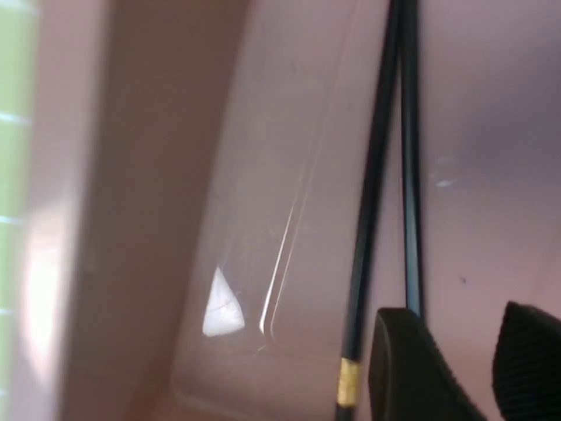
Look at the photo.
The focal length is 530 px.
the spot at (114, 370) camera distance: 16.9 cm
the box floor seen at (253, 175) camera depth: 21.0 cm
